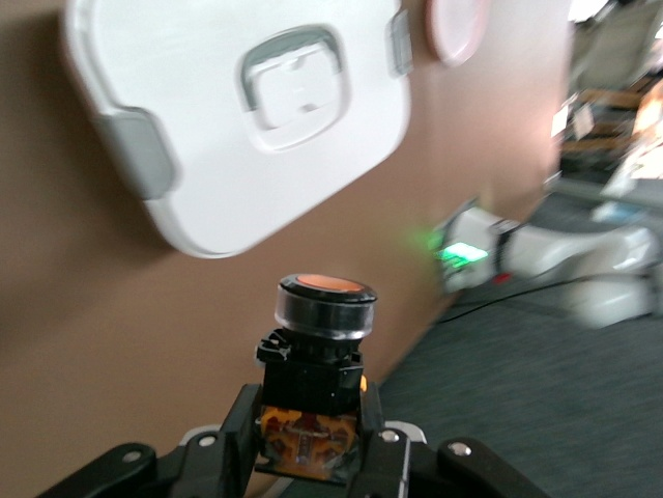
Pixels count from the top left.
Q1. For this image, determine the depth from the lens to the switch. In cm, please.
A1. Roughly 13.7 centimetres from the viewpoint.

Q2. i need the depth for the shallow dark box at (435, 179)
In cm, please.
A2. I don't see any shallow dark box in this image.

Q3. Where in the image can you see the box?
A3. (239, 115)

